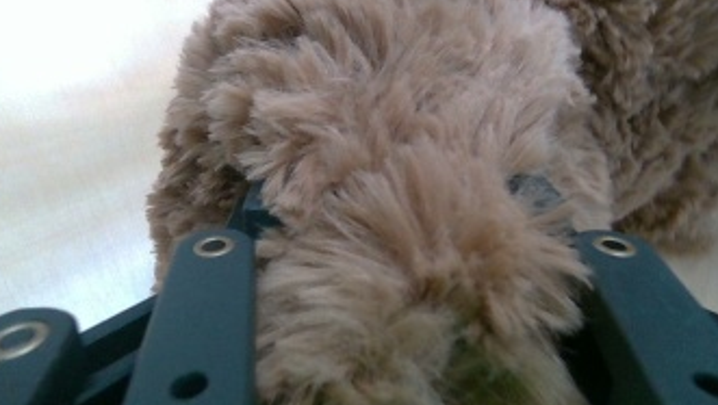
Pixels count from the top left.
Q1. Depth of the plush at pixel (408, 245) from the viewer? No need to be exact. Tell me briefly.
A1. The plush at pixel (408, 245) has a depth from the camera of 7 centimeters.

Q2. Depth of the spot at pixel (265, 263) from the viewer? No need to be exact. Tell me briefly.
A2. The spot at pixel (265, 263) has a depth from the camera of 8 centimeters.

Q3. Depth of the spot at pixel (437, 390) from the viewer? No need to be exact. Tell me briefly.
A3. The spot at pixel (437, 390) has a depth from the camera of 7 centimeters.

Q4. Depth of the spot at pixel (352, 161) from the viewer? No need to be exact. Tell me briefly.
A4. The spot at pixel (352, 161) has a depth from the camera of 8 centimeters.

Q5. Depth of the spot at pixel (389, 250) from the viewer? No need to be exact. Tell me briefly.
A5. The spot at pixel (389, 250) has a depth from the camera of 8 centimeters.

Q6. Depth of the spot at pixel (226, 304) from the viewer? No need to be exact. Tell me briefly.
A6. The spot at pixel (226, 304) has a depth from the camera of 6 centimeters.

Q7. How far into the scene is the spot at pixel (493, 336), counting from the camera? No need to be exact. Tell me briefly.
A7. Measured from the camera, the spot at pixel (493, 336) is 7 centimeters away.

